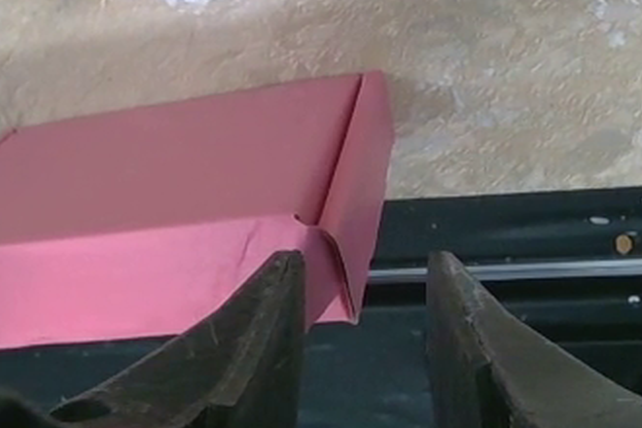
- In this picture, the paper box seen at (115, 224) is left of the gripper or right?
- left
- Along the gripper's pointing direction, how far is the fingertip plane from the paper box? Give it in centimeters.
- ~1.7 centimeters
